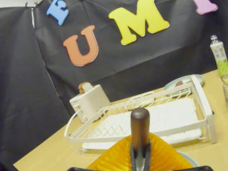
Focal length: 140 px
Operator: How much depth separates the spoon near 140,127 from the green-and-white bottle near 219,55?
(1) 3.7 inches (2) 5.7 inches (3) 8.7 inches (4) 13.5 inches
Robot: 4
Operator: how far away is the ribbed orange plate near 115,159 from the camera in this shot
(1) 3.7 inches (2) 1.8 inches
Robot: 1
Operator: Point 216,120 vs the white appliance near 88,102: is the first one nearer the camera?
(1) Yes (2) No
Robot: 1
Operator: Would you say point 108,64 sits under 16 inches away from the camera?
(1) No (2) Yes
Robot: 1
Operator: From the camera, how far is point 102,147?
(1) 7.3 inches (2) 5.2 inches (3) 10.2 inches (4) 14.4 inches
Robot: 4
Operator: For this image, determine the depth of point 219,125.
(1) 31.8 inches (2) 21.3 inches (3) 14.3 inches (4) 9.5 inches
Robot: 4
